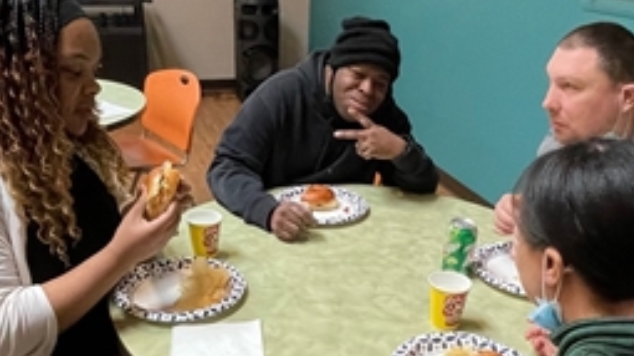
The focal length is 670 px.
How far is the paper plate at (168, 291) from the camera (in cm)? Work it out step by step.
Edge pixels: (116, 288), (246, 293)
Real span ≈ 23.4 cm
Apparent span = √((246 - 116)² + (293 - 288)²) = 130 px
Depth = focal length · real span / apparent span = 670 · 23.4 / 130 = 120.6 cm
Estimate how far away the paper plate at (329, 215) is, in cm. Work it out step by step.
Edge pixels: (278, 201), (369, 204)
Real span ≈ 21.8 cm
Apparent span = √((369 - 278)² + (204 - 201)²) = 91 px
Depth = focal length · real span / apparent span = 670 · 21.8 / 91 = 160.5 cm
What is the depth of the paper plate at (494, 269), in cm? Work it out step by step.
Edge pixels: (499, 240), (514, 297)
Real span ≈ 11.8 cm
Apparent span = √((514 - 499)² + (297 - 240)²) = 59 px
Depth = focal length · real span / apparent span = 670 · 11.8 / 59 = 134.0 cm
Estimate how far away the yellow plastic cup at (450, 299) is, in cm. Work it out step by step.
Edge pixels: (450, 270), (450, 329)
Real span ≈ 10.1 cm
Apparent span = 329 - 270 = 59 px
Depth = focal length · real span / apparent span = 670 · 10.1 / 59 = 114.7 cm
